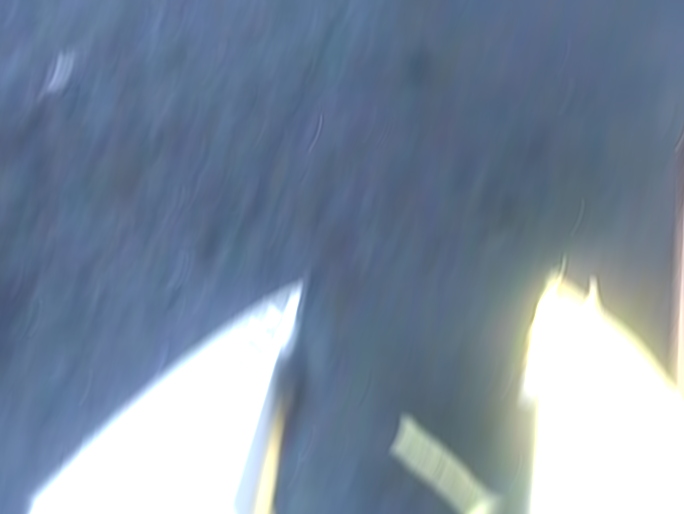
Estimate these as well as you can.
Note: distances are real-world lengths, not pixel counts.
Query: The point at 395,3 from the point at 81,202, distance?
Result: 5.3 in
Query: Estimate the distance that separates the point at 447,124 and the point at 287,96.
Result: 2.1 in
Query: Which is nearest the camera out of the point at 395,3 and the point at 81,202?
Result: the point at 81,202
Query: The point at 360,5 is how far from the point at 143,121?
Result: 3.6 in
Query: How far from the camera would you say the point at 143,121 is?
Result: 9.1 in
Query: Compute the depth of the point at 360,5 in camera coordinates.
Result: 10.4 in
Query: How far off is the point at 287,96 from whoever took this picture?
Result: 9.5 in
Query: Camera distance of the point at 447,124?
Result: 9.4 in
